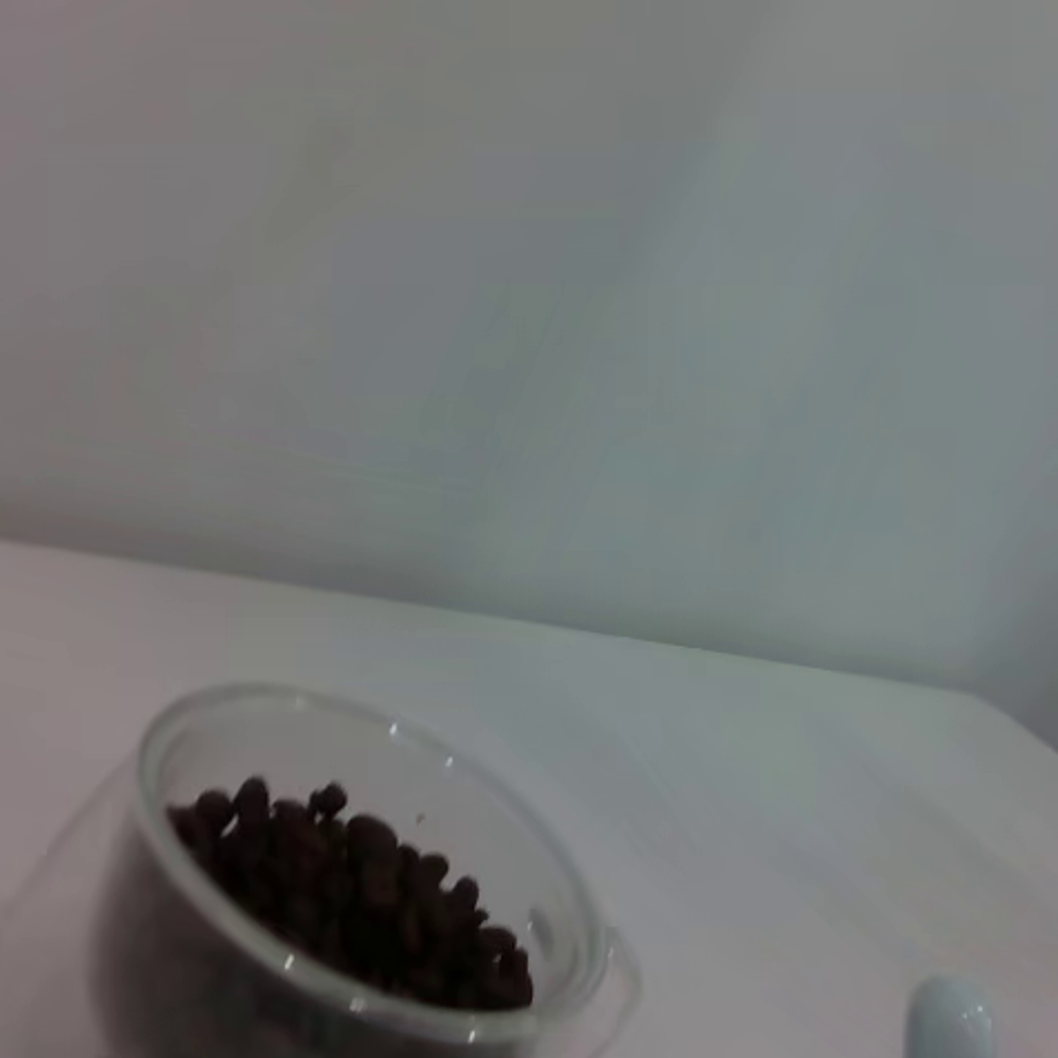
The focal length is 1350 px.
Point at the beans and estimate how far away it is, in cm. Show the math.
Pixel: (353, 889)
Endpoints: (206, 790), (522, 1007)
Size in the image = sqrt((522 - 206)^2 + (1007 - 790)^2) = 383 px
Physical size: about 6.9 cm
Distance = focal length * physical size / size in the image = 1350 * 6.9 / 383 = 24.3 cm
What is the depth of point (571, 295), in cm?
51.3
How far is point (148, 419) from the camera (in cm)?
44.0
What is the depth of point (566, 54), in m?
0.453
